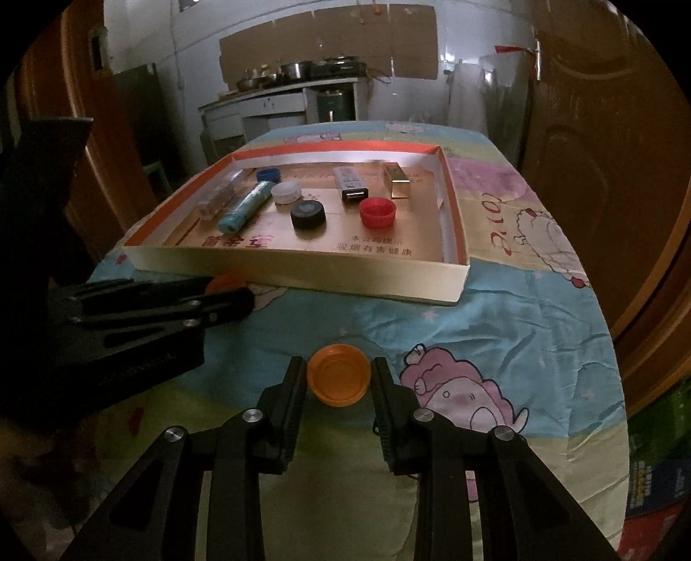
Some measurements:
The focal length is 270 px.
Of the pastel cartoon cloth near <521, 355> and the blue cap near <272, 174>, the more distant from the viewpoint is the blue cap.
The width of the black cap near <308, 215> is 3 centimeters.
